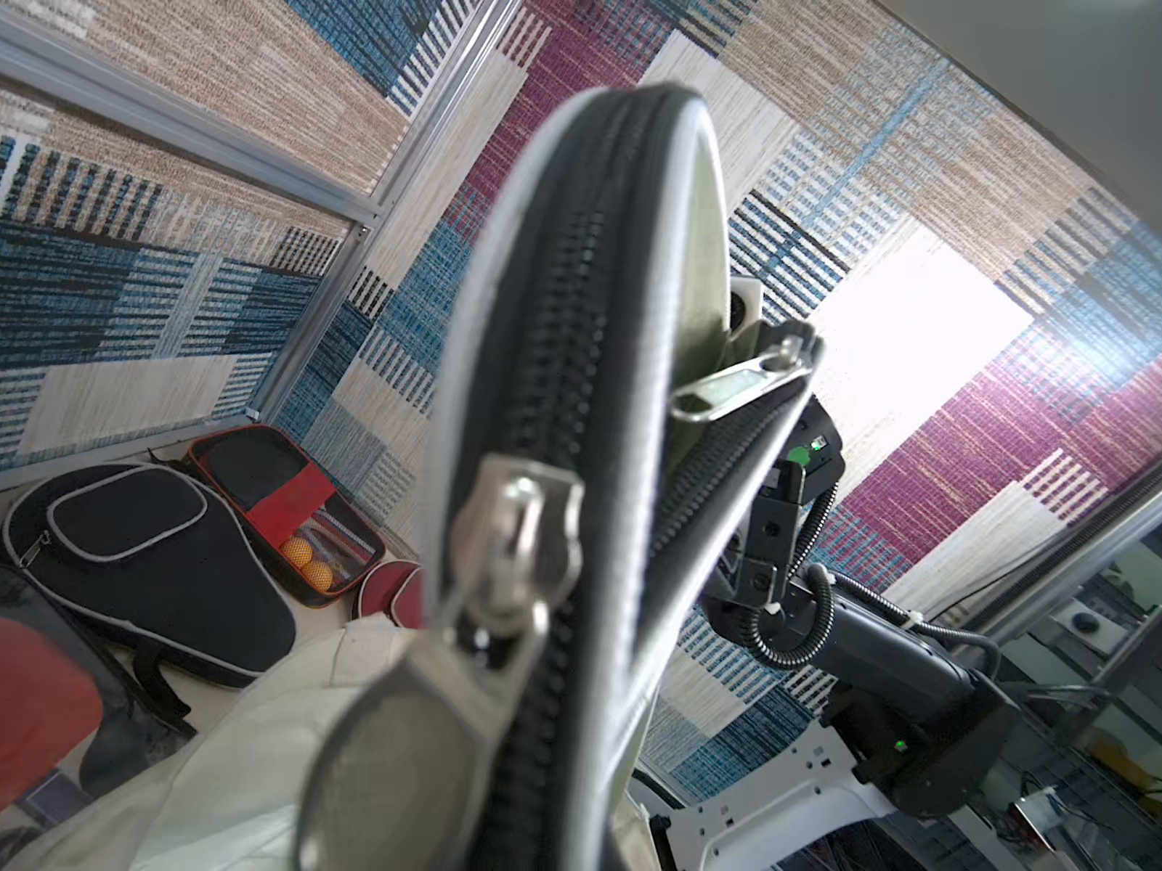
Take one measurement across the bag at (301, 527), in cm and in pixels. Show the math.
Real size ≈ 27.9 cm
Opposite edges: (218, 433), (353, 586)
Apparent size = √((353 - 218)² + (586 - 433)²) = 204 px
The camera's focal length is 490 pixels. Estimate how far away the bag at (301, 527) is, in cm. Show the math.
Distance = focal length × real size / apparent size = 490 × 27.9 / 204 = 67.0 cm
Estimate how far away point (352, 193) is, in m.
0.670
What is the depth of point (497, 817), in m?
0.063
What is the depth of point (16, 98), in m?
0.330
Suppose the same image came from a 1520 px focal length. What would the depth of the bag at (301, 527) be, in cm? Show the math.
Distance = focal length × real size / apparent size = 1520 × 27.9 / 204 = 207.9 cm
